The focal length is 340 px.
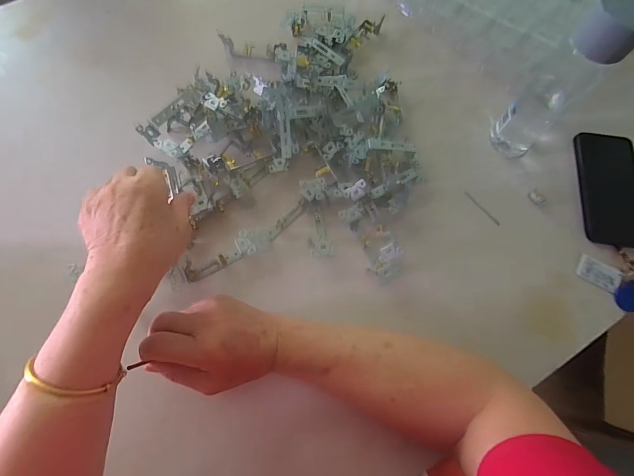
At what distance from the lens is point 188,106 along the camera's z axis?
48.2 centimetres

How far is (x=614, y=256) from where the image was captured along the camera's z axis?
0.432 meters

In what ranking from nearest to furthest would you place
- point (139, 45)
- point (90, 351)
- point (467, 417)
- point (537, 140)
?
point (90, 351)
point (467, 417)
point (537, 140)
point (139, 45)

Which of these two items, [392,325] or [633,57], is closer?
[392,325]

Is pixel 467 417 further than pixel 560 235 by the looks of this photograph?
No

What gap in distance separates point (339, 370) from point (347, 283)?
110 mm

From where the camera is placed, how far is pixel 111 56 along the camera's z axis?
0.531 metres

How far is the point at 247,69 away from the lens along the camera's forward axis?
529 mm

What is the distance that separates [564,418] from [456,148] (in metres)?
0.685

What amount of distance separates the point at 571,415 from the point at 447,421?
64.2cm

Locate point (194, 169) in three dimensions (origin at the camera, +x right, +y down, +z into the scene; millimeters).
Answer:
(-170, -95, 465)

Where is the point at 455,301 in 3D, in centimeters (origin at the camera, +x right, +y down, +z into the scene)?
(16.6, 7.7, 40.4)

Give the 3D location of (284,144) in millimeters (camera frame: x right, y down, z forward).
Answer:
(-41, -119, 429)

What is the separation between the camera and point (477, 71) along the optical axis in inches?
20.22

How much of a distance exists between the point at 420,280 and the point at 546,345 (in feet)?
0.514

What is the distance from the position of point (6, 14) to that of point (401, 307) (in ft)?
2.561

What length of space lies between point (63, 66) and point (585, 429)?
120.6 cm

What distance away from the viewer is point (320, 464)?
1.153 ft

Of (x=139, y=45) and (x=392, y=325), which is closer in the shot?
(x=392, y=325)

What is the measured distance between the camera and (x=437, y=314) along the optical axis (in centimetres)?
39.2

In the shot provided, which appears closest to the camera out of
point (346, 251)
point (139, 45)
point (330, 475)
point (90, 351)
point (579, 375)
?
point (90, 351)

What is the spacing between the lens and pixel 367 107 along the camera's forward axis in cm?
46.5

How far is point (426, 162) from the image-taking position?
0.471 meters
